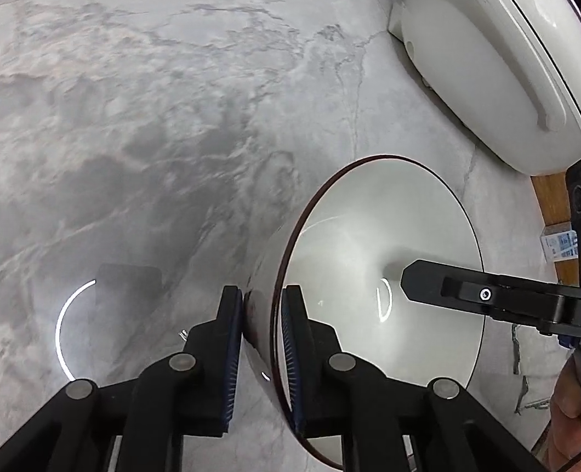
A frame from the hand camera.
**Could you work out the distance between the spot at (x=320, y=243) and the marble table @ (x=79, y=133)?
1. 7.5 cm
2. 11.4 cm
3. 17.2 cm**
3.

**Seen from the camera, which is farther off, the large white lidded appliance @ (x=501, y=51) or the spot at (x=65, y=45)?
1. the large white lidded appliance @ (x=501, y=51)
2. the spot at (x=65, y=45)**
1.

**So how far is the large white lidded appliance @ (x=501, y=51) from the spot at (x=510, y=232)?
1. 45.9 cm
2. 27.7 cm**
2.

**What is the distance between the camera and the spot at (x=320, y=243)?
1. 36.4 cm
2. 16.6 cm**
2.

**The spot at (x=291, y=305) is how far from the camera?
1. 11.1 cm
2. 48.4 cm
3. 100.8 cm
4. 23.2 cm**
1.

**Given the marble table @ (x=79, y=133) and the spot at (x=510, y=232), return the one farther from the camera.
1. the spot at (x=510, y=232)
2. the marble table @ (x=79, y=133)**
1.

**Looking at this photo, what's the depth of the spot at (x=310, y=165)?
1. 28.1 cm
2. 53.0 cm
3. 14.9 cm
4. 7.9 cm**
1.

